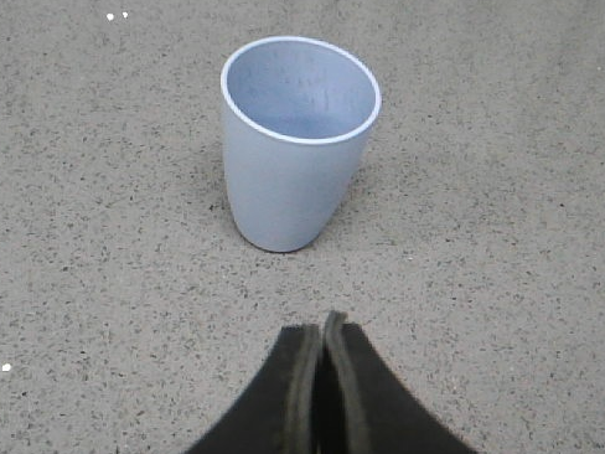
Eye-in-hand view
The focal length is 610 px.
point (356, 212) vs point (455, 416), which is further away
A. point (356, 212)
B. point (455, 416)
A.
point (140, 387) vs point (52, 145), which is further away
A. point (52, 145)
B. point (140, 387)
A.
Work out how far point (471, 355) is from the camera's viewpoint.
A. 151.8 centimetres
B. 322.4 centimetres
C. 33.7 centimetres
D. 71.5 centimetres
C.
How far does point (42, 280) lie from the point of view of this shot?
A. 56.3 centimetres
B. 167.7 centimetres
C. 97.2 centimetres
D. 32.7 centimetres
D.
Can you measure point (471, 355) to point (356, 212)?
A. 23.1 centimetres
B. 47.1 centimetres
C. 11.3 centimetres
C.
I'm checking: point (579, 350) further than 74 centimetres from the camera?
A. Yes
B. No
B.
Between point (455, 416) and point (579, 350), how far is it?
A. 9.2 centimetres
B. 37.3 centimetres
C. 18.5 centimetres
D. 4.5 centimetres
A.
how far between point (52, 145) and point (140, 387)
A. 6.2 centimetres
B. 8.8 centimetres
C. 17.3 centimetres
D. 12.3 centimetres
C.
